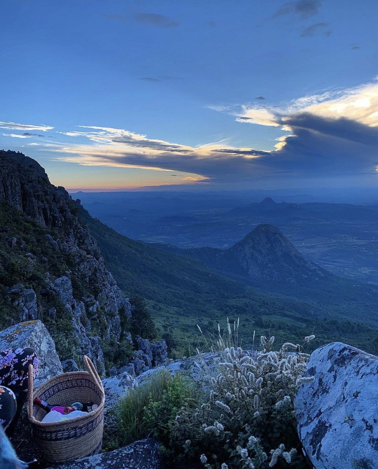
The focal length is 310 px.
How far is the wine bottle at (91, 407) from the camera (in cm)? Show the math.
Opposite edges: (82, 407), (97, 407)
Actual span ≈ 16.8 cm
Apparent span = 97 - 82 = 15 px
Distance = focal length × actual span / apparent span = 310 × 16.8 / 15 = 347.2 cm
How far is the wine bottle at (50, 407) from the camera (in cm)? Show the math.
Opposite edges: (33, 402), (64, 413)
Actual span ≈ 33.9 cm
Apparent span = √((64 - 33)² + (413 - 402)²) = 33 px
Distance = focal length × actual span / apparent span = 310 × 33.9 / 33 = 318.5 cm
